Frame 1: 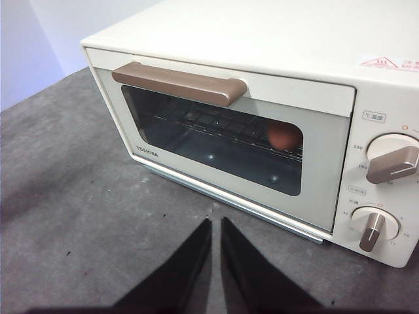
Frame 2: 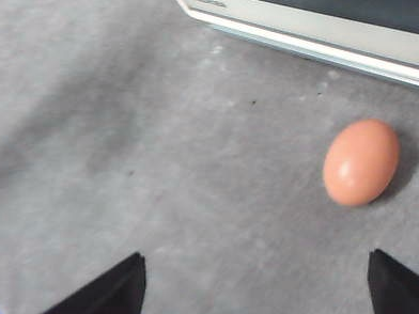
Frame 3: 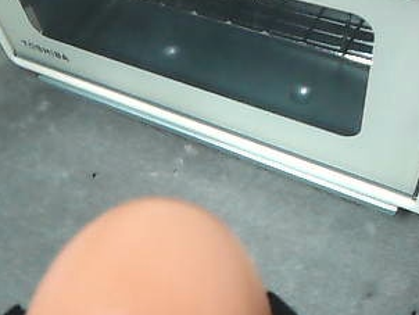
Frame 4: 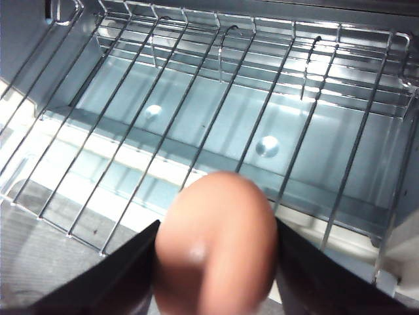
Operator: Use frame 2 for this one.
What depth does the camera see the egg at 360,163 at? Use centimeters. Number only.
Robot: 28.5
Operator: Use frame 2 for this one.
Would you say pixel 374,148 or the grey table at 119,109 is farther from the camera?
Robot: grey table at 119,109
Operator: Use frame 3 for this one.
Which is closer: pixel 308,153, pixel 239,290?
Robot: pixel 239,290
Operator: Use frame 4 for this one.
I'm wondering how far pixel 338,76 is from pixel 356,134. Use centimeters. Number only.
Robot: 4.2
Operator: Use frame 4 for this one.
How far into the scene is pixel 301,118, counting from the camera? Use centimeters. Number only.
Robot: 20.6
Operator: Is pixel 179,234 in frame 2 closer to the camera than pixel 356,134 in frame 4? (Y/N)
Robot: N
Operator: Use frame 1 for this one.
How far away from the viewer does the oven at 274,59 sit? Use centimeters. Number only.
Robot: 22.1
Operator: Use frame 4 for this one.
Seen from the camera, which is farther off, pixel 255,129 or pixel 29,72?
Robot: pixel 29,72
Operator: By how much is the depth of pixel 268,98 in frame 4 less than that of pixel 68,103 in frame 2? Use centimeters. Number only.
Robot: 32.7
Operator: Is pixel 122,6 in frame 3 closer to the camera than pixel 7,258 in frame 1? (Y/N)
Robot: N
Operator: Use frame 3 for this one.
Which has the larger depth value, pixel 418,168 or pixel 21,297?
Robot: pixel 21,297
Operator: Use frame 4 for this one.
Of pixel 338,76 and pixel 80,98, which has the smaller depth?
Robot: pixel 338,76
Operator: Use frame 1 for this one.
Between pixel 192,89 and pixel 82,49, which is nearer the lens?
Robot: pixel 192,89
